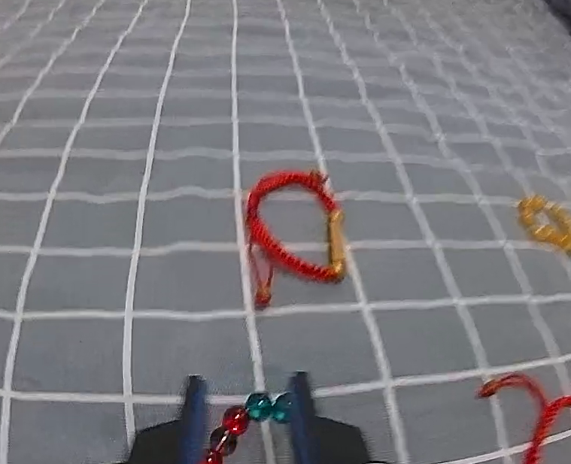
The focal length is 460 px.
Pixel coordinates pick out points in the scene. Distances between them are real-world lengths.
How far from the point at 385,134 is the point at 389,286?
0.138 meters

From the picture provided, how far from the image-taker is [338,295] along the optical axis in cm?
20.1

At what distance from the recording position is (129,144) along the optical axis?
261 millimetres

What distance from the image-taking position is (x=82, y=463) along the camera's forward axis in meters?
0.138

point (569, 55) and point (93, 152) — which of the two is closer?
point (93, 152)

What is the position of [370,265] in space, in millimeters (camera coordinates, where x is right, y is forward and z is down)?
(41, 218, 15)

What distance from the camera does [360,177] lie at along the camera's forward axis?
268 millimetres

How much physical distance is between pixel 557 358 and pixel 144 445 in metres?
0.205

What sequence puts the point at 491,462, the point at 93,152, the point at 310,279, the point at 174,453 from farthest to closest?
the point at 93,152, the point at 310,279, the point at 491,462, the point at 174,453

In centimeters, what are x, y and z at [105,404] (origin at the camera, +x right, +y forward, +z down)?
(-6.6, 15.4, 6.3)

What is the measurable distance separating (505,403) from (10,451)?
0.669 ft

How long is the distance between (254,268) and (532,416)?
14.5cm

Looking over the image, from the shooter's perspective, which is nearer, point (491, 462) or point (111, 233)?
point (491, 462)

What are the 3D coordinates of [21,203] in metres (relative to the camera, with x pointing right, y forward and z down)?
(-0.138, 0.216, -0.018)

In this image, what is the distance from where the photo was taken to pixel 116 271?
0.195 metres

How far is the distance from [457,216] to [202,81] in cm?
20.2

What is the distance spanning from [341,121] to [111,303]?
201mm

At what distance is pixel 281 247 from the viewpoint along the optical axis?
20.9 cm

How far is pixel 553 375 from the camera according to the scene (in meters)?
0.191

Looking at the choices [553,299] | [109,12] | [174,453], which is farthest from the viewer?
[109,12]

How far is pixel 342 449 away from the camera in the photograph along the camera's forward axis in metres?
0.087

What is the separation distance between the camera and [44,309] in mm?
175

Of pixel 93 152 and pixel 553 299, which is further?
pixel 93 152
